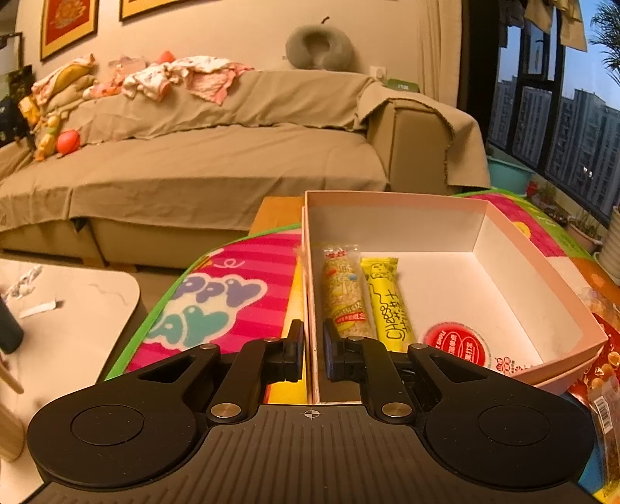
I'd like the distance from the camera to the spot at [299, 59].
115.6 cm.
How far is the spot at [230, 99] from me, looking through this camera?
116.3 cm.
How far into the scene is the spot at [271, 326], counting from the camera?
20.7 cm.
